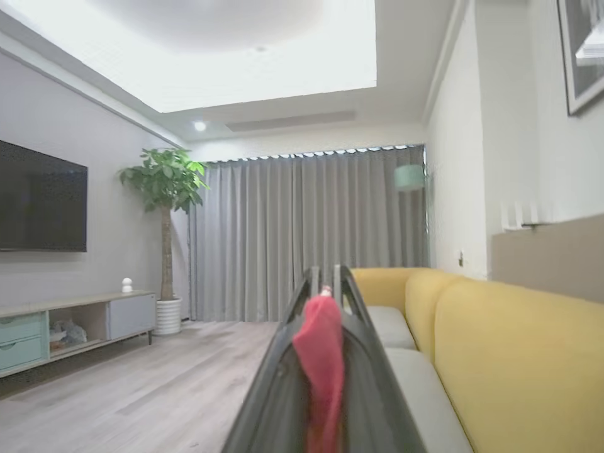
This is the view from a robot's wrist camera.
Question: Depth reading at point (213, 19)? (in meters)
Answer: about 2.33 m

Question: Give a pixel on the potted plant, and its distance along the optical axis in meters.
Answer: (163, 188), 3.18 m

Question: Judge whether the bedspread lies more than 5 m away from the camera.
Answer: I can't tell, because I don't see any bedspread.

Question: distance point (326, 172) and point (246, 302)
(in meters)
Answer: about 1.81 m

